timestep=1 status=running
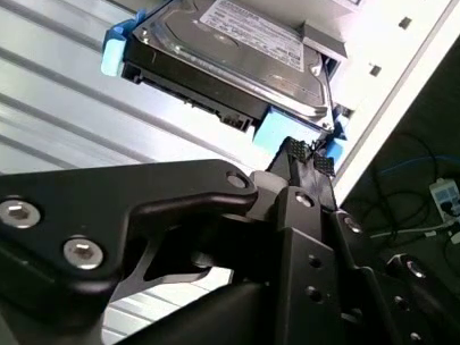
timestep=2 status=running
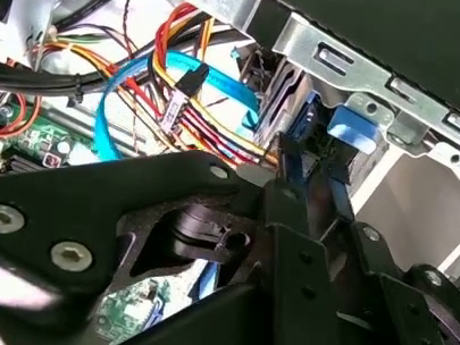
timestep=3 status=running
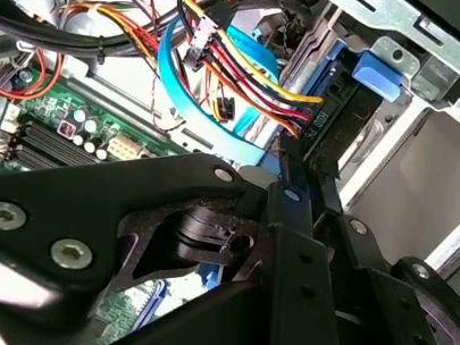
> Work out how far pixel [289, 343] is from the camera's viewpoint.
2.7in.
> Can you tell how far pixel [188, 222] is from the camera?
4.2in.
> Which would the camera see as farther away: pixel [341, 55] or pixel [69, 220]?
Pixel [341, 55].
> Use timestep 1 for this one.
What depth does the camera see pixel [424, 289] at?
4.2in.
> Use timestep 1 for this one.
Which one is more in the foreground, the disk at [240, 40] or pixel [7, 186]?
Pixel [7, 186].
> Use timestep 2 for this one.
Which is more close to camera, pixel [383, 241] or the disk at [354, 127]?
Pixel [383, 241].
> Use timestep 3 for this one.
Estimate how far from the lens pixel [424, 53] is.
5.8in.
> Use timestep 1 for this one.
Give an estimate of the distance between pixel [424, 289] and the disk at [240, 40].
6.9in.
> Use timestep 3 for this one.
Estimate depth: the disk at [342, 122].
6.4in.
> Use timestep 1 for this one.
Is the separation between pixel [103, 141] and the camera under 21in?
Yes.
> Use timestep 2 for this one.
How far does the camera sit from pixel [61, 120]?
12.7in.
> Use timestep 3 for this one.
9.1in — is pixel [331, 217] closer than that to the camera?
Yes.
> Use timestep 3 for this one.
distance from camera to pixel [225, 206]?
4.3in.
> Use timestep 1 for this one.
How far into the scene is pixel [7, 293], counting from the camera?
2.8in.
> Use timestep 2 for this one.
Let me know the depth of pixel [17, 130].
11.8in.
